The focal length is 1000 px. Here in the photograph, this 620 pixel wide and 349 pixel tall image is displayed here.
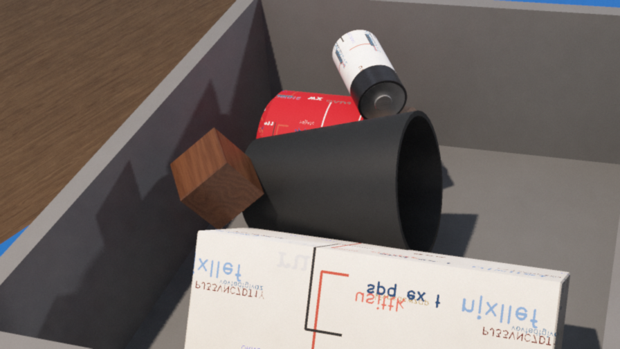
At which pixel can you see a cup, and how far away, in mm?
(352, 182), 562 mm

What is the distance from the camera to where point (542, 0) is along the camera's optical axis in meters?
0.98

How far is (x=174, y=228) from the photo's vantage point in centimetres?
64.9

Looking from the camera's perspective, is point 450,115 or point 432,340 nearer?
point 432,340

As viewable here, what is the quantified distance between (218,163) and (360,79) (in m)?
0.12

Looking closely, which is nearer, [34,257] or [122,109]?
[34,257]

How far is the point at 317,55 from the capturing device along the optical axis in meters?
0.76

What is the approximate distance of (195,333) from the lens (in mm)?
529

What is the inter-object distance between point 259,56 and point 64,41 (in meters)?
2.25

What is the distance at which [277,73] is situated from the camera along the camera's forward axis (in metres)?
0.78

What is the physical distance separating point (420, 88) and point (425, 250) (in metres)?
0.18

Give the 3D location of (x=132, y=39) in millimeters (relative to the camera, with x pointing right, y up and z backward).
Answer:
(-510, 389, -2866)

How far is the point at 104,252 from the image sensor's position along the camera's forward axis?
566 mm

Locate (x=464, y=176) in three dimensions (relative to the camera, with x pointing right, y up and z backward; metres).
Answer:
(0.113, -0.001, -0.729)

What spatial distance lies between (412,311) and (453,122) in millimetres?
285

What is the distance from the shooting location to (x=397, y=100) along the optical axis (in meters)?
0.64

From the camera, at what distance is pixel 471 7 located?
69.5 centimetres

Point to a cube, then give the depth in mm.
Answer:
(216,179), 562 mm

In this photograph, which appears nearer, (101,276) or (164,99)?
(101,276)

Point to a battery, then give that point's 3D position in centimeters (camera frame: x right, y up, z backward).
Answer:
(369, 75), at (3.8, 6.3, -63.2)
